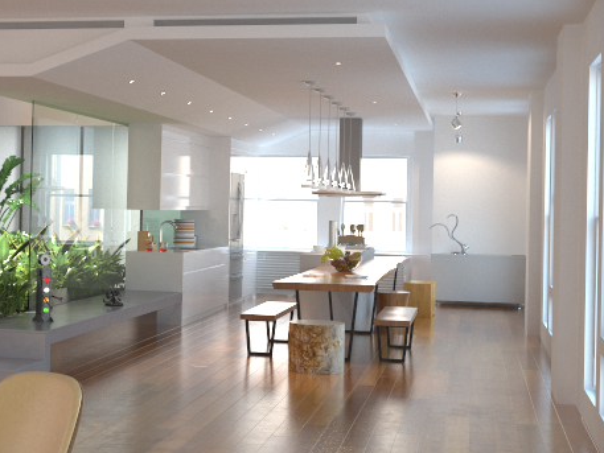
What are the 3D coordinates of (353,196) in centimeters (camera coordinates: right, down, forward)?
(65, -39, 1507)

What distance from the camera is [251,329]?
42.3 ft

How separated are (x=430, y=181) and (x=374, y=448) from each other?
11217mm

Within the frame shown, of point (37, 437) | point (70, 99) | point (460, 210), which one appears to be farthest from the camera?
point (460, 210)

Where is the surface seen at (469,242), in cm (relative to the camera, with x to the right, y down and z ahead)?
(241, 22, 1719)

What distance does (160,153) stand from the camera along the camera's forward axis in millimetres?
13144

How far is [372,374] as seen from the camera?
9.73m

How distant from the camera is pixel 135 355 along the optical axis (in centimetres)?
1039

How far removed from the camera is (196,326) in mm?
12993

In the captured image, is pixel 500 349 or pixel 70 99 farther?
pixel 500 349

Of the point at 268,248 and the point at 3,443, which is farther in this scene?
the point at 268,248

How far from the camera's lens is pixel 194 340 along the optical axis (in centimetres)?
1174

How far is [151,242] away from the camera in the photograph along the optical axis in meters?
13.4

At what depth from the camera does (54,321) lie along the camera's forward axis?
9566 millimetres

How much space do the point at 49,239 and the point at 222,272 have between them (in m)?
4.67

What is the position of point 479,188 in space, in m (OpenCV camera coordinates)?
(2.54, -0.56, 17.16)

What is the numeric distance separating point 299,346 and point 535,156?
4724mm

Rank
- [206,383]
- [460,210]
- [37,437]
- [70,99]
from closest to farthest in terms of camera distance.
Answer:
[37,437]
[206,383]
[70,99]
[460,210]

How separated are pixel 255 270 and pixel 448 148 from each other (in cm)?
336

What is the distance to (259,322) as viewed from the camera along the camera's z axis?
537 inches

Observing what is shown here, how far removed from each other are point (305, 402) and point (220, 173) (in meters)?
7.68

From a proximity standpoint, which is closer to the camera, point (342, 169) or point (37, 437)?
point (37, 437)

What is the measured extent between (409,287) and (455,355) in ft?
12.4
